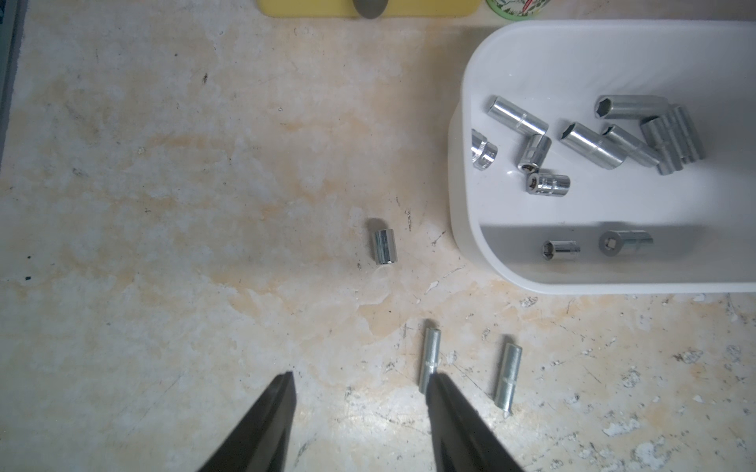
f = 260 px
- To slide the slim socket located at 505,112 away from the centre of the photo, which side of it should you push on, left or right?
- left
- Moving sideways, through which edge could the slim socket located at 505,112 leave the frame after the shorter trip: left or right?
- right
